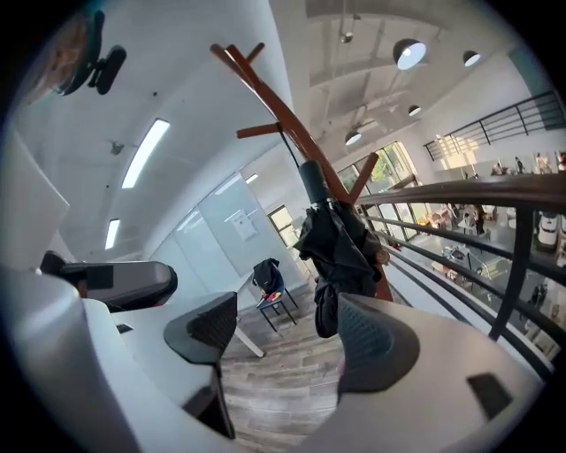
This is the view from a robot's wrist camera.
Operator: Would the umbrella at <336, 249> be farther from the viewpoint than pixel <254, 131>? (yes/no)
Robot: no
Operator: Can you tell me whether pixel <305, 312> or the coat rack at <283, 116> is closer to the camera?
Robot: coat rack at <283, 116>
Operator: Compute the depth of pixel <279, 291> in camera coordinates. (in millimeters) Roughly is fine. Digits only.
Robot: 1645
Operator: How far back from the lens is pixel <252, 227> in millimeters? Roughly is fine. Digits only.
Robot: 2315
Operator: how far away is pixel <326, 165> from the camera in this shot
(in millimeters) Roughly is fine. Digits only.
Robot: 186
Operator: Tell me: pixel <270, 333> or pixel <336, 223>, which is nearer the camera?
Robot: pixel <336, 223>
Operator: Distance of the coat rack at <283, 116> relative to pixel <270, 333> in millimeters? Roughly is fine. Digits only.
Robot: 2153
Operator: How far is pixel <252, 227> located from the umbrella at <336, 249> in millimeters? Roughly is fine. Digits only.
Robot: 2255
